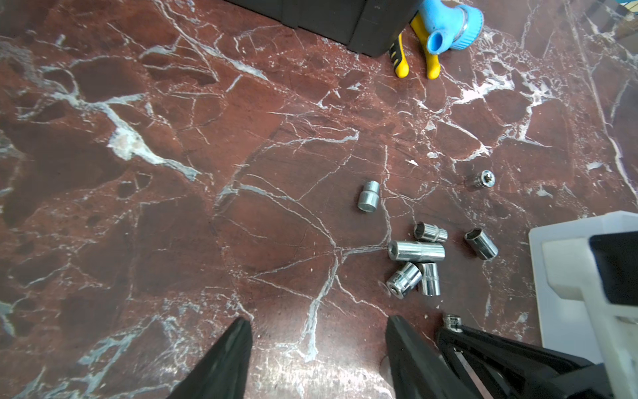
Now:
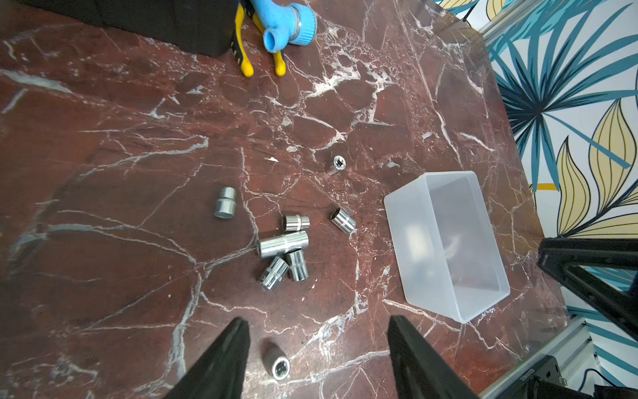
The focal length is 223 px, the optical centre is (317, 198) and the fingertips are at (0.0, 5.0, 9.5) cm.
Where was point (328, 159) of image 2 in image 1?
[469, 172]
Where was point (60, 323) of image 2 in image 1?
[236, 265]
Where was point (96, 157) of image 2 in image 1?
[276, 135]
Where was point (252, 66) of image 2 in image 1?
[408, 67]
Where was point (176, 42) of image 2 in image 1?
[347, 42]
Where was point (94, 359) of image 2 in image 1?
[253, 305]
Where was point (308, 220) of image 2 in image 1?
[445, 234]
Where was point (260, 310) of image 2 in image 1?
[384, 312]
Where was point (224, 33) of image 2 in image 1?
[392, 35]
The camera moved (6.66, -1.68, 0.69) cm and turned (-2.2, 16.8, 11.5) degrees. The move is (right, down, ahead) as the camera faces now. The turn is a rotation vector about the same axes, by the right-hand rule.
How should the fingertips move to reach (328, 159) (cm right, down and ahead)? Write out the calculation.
Same point in image 1: (469, 172)
Lens distortion: small
Corrected for the turn = (469, 172) rotated by (2.2, -16.8, -11.5) degrees = (381, 147)
Shift in x = 381 − 328 = 53 px
Pixels from centre = 381 − 317 = 64 px
Depth = (focal length × move right − pixels from centre × move ahead) / shift = (223 × 6.66 − 64 × 0.69) / 53 = (1485.18 − 44.16) / 53 = 1441.02 / 53 = 27.2 cm
Right of the camera ≈ 1.4 cm
Down from the camera ≈ -4.6 cm
Offset = (right, down, depth) − fingertips = (1.4, -4.6, 27.2) − (0.0, 5.0, 9.5) = (1.4, -9.6, 17.7) cm
If I closed now, would that point be between the fingertips? no
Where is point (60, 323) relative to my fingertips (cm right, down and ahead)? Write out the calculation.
Same point in image 1: (236, 265)
Lens distortion: small
Corrected for the turn = (236, 265) rotated by (2.2, -16.8, -11.5) degrees = (171, 290)
Shift in x = 171 − 60 = 111 px
Pixels from centre = 171 − 317 = -146 px
Depth = (focal length × move right − pixels from centre × move ahead) / shift = (223 × 6.66 − (-146) × 0.69) / 111 = (1485.18 − (-100.74)) / 111 = 1585.92 / 111 = 14.3 cm
Right of the camera ≈ -16.6 cm
Down from the camera ≈ 7.5 cm
Offset = (right, down, depth) − fingertips = (-16.6, 7.5, 14.3) − (0.0, 5.0, 9.5) = (-16.6, 2.5, 4.8) cm
If I closed now, would that point be between the fingertips? no
